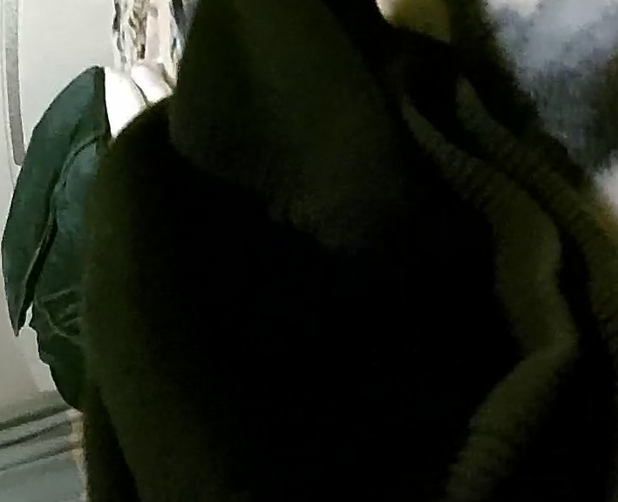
How far is pixel (43, 433) from where the picture was taken (cm)? Round it.
199

Judge whether pixel (13, 366) lies more than 400 centimeters away from the camera.
no

In the actual world, pixel (14, 123) is how far from pixel (23, 125) (cm)? Round it.
4

Depth estimate for pixel (23, 125), please. Answer in cm. Round it.
139

does the camera sit more than 200 centimeters from pixel (51, 248)
no

What's the straight distance from pixel (13, 366) over to pixel (43, 433) (cm)? Round it.
33

